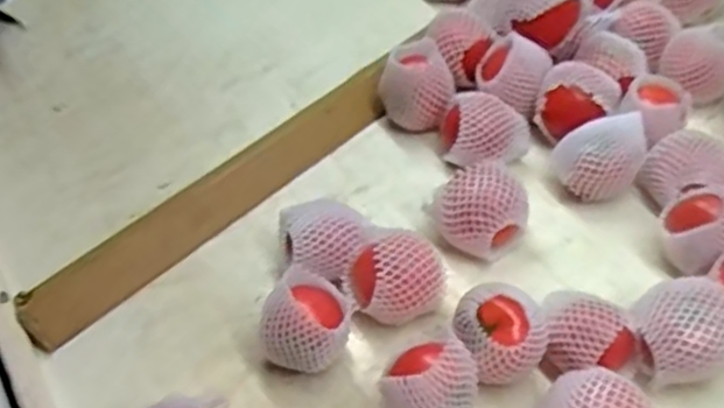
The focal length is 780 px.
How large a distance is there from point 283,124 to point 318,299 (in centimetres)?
27.6

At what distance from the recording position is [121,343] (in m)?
0.72

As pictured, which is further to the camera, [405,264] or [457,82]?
[457,82]

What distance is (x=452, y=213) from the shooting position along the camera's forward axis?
741 mm

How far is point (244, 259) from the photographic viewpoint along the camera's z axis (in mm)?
775

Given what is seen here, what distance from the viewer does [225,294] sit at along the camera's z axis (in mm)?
743

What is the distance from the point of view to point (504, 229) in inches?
29.02

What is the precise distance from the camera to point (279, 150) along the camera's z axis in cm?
86.0

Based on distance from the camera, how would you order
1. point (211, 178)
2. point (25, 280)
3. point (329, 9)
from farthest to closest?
point (329, 9)
point (211, 178)
point (25, 280)

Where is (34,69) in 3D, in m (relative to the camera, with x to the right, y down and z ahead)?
(-0.400, -0.162, 0.979)

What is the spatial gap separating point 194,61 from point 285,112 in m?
0.14

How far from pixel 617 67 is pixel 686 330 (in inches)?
13.01

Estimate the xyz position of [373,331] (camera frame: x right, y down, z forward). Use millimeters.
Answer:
(10, 116, 700)

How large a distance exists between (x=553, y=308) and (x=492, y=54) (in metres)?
0.32

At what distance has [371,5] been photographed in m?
1.05

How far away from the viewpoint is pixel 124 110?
0.92 metres

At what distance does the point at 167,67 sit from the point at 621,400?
66.2 cm

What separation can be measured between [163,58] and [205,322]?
1.305 ft

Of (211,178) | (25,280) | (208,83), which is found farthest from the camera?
(208,83)

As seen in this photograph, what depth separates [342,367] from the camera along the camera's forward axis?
26.81 inches

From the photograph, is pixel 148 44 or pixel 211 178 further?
pixel 148 44

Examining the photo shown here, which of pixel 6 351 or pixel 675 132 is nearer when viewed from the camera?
pixel 6 351

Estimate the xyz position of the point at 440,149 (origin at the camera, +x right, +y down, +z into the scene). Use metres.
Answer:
(0.087, -0.059, 0.879)
